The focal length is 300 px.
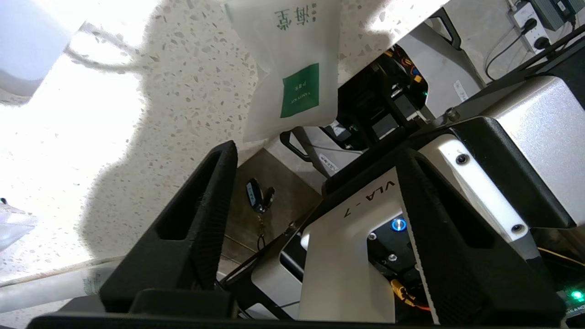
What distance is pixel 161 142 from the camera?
215mm

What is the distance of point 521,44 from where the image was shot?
3.626ft

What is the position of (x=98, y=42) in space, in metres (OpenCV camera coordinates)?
(-0.113, -0.072, 0.169)

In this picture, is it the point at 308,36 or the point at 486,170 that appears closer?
the point at 308,36

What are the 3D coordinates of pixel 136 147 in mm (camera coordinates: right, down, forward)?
(-116, -14, 216)

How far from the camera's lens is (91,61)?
0.17 m

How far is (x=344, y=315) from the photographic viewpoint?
0.711 feet

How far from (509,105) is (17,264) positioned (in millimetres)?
480

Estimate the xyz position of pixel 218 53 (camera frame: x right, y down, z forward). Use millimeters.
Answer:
(-46, -69, 179)

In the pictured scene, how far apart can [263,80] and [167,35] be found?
0.06 meters

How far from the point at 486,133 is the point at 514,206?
0.294ft

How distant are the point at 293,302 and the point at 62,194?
0.909 feet

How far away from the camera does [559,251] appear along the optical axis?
1.132ft

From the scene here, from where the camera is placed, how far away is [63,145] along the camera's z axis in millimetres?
209

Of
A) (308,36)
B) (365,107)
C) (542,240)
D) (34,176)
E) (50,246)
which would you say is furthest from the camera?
(365,107)

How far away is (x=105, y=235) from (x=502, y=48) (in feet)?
4.53

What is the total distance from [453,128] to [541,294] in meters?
0.25

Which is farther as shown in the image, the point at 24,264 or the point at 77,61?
the point at 24,264

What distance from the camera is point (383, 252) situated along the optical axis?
1.145 feet

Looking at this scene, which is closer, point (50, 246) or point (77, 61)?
point (77, 61)

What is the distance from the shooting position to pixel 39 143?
8.12 inches

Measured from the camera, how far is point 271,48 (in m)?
0.15

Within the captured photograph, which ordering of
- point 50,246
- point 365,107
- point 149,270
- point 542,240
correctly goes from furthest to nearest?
point 365,107 > point 542,240 > point 50,246 > point 149,270
